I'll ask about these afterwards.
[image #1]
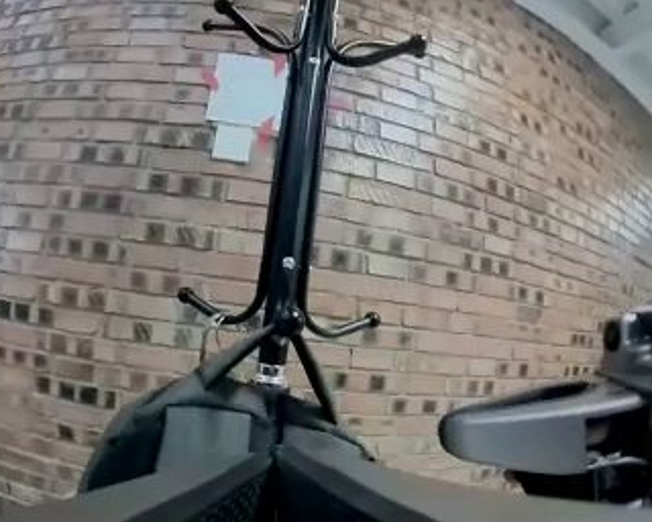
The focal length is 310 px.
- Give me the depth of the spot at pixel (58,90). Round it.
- 60 cm
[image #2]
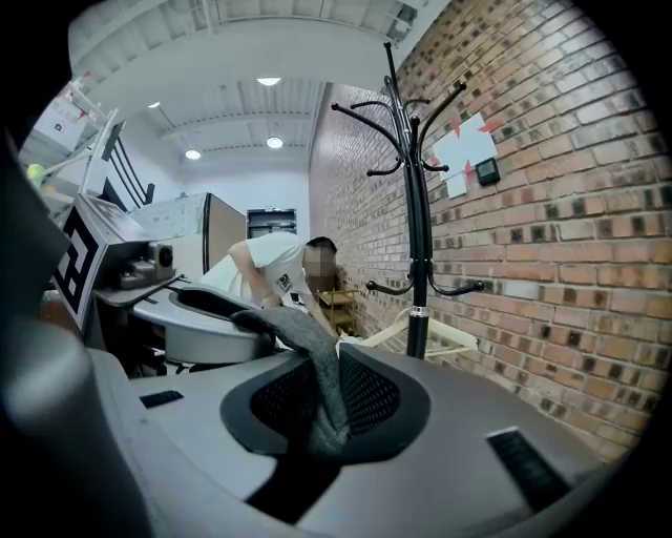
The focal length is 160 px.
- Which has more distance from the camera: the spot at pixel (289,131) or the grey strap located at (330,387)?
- the spot at pixel (289,131)
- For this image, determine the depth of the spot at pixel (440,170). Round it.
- 36 cm
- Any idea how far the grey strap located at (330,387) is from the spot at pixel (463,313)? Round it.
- 73 cm
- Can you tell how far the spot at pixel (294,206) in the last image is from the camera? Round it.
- 546 cm
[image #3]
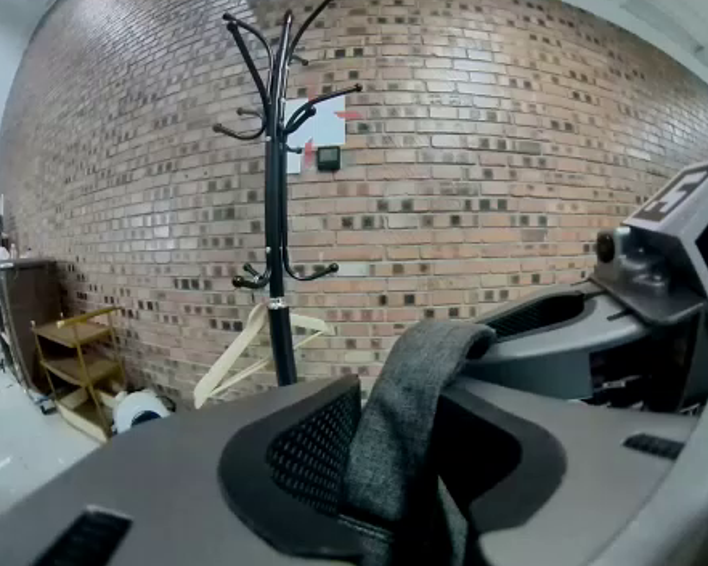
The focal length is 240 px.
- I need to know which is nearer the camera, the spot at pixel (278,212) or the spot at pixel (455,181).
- the spot at pixel (278,212)
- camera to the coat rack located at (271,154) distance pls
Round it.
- 48 cm
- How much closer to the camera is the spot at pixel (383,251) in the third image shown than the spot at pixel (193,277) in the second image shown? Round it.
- 30 cm
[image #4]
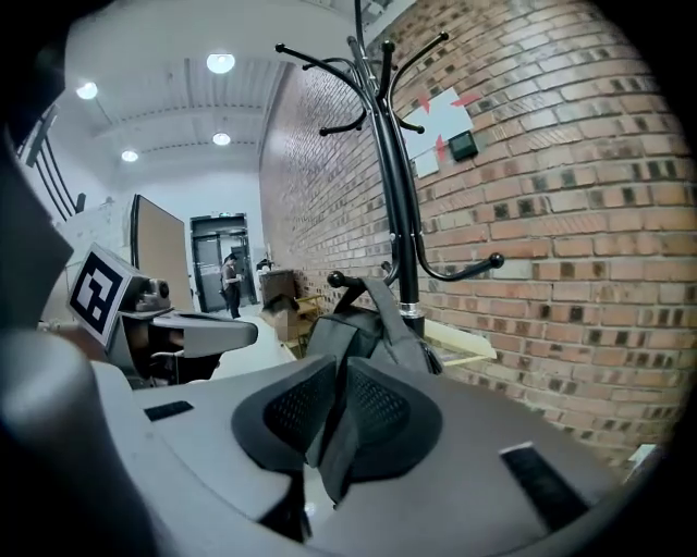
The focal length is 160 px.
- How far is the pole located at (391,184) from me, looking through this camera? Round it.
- 24 cm
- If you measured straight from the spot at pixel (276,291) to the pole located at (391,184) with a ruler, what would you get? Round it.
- 204 cm
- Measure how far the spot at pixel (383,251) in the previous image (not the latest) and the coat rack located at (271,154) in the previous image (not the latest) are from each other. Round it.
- 52 cm
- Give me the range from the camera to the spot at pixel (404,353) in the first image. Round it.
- 78 cm
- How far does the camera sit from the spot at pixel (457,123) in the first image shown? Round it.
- 90 cm
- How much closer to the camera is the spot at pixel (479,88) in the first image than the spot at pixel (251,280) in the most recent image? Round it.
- 392 cm
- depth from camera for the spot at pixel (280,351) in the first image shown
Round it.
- 32 cm
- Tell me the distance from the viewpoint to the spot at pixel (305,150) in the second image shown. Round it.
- 528 cm
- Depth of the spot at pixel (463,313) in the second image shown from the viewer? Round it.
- 56 cm
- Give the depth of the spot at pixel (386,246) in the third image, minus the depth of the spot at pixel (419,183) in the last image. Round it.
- 30 cm
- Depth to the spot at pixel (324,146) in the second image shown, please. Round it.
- 283 cm
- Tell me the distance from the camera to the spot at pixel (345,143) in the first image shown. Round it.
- 79 cm
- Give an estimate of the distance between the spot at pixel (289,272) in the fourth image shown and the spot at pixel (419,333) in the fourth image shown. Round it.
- 204 cm
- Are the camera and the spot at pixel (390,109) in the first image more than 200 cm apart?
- no
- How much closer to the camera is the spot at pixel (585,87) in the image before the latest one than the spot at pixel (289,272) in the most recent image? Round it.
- 149 cm
